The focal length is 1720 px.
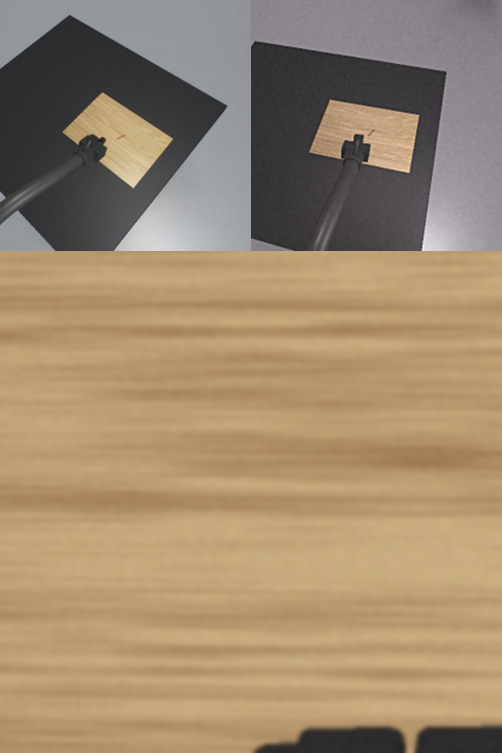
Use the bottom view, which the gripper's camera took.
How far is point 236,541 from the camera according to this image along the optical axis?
8.76 inches

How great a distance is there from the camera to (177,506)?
0.228 meters

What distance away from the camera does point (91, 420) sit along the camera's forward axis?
24.1 centimetres

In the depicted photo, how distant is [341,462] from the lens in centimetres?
22.7

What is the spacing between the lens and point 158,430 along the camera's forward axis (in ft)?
0.778

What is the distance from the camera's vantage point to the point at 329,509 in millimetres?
223

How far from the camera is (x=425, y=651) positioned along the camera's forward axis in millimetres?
206

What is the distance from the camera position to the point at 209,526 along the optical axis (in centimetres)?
22.5

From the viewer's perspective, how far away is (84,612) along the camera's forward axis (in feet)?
0.723
